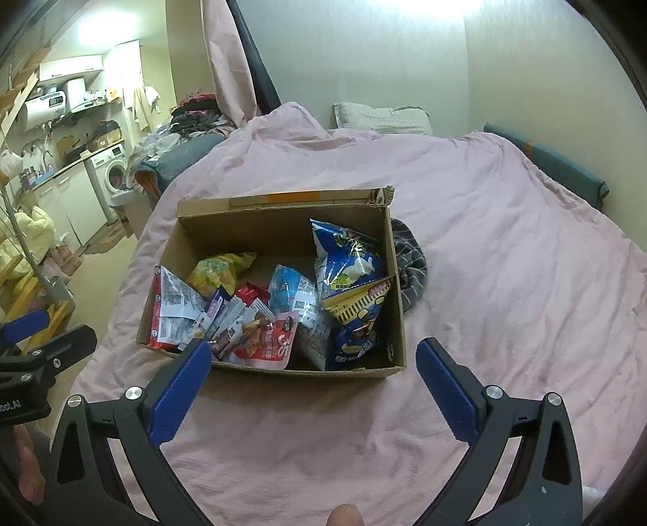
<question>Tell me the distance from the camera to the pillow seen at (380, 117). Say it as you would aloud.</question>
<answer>One hundred twenty-nine centimetres</answer>
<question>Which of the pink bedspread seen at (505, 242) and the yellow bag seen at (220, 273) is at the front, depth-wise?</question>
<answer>The yellow bag</answer>
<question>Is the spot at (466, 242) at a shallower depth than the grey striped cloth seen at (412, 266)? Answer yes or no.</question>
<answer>No</answer>
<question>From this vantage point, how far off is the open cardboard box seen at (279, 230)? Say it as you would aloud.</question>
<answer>Thirty-two centimetres</answer>
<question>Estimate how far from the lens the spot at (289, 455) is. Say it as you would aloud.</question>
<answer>Twenty centimetres</answer>
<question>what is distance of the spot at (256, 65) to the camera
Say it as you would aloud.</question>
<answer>Ninety-two centimetres</answer>
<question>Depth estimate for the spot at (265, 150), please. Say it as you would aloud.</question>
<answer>Eighty-two centimetres</answer>
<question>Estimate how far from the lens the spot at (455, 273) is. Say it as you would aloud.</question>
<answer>Thirty-six centimetres</answer>
